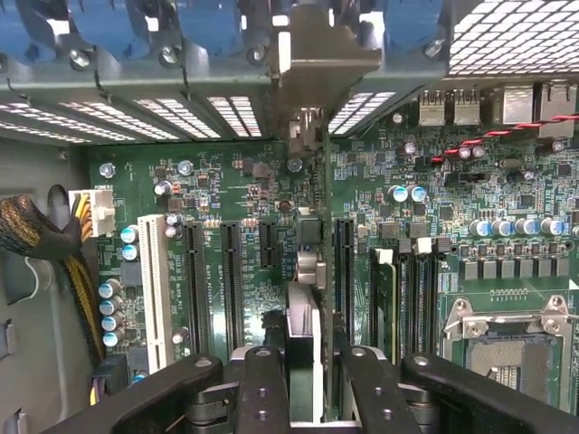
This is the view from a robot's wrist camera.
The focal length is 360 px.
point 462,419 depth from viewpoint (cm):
9.0
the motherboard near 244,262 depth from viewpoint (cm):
19.7
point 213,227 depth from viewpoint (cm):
19.4
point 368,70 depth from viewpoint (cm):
8.2
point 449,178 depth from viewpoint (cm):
19.2
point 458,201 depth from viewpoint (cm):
19.6
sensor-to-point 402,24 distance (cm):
7.2
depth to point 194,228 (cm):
18.9
